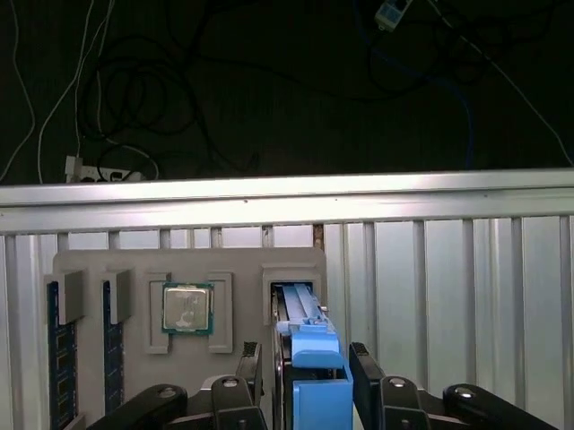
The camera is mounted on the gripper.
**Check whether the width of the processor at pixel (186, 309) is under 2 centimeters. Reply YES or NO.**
NO

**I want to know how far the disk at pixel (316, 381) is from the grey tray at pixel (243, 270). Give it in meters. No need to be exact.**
0.16

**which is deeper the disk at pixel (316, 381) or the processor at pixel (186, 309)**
processor

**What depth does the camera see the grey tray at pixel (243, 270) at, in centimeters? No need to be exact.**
27

